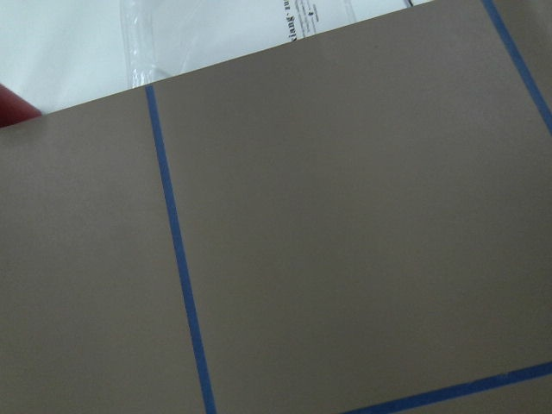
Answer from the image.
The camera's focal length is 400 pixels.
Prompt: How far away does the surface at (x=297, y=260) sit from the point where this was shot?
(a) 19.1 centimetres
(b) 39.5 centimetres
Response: b

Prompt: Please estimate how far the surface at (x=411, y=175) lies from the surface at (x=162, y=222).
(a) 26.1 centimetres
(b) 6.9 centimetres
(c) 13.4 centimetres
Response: a

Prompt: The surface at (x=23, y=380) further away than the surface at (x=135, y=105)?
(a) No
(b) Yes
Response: a

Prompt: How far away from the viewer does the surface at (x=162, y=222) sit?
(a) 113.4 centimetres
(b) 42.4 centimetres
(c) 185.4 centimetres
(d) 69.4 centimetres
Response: b

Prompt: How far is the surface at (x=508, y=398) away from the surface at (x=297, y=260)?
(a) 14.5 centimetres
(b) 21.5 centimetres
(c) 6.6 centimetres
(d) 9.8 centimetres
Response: b

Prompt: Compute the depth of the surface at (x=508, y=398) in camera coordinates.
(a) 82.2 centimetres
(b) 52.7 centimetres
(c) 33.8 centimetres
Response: c

